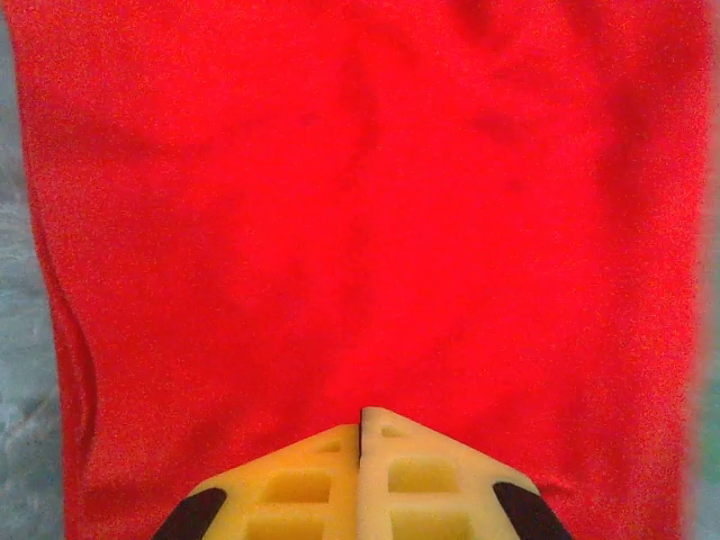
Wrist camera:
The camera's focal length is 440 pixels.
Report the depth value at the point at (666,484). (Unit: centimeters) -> 19.8 centimeters
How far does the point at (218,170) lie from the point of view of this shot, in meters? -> 0.122 meters
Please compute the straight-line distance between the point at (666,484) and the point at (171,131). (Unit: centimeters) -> 24.6 centimeters
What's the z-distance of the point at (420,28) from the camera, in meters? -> 0.153 meters
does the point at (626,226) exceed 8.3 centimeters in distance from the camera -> yes
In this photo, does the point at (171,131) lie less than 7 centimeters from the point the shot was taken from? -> no
